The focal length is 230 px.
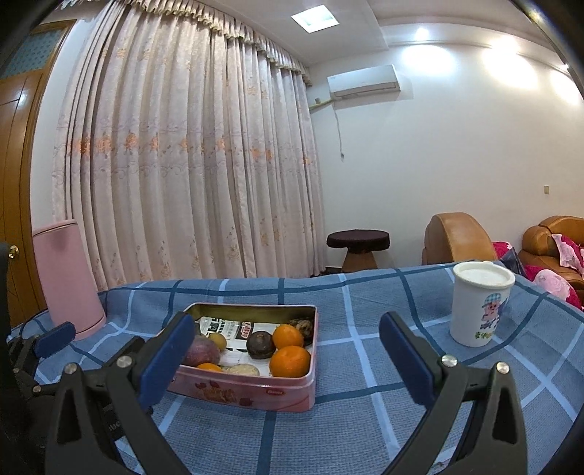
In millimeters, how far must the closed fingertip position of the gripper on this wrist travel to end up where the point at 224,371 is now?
137

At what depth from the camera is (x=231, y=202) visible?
4.887 ft

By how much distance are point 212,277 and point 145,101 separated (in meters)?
1.20

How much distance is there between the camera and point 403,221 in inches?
86.34

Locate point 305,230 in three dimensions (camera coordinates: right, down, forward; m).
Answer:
(0.211, -0.203, 2.346)

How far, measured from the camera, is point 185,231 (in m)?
1.21

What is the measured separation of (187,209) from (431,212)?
2280mm

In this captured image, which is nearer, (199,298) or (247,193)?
(199,298)

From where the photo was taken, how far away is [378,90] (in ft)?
6.17

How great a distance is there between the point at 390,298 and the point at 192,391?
1.015ft

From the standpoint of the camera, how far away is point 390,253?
234.8cm

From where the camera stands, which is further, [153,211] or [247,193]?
[247,193]

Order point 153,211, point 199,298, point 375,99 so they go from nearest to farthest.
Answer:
point 199,298, point 153,211, point 375,99

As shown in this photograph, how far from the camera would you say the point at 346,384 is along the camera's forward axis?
0.20 m

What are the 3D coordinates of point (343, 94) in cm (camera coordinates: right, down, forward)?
(67.6, -181.3, 207.9)

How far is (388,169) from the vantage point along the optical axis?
2151mm

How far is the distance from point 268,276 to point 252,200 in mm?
650

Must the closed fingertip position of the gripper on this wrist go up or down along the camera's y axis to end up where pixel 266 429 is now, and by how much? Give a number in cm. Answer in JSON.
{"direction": "down", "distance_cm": 12.9}

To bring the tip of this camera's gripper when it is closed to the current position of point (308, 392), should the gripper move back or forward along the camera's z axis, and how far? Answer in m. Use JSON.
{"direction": "forward", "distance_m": 0.043}

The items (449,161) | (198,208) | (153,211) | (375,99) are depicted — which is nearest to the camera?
(153,211)

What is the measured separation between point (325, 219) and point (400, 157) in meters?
1.17

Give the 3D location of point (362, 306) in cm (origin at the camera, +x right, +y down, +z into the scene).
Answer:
(12.0, 8.8, 32.8)

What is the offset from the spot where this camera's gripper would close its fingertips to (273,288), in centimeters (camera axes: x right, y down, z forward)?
(-2.0, 2.8, 24.4)

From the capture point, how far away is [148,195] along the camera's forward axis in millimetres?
1012

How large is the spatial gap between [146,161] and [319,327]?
119.5 centimetres

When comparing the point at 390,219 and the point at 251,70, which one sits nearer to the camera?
the point at 251,70

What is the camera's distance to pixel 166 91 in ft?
3.22
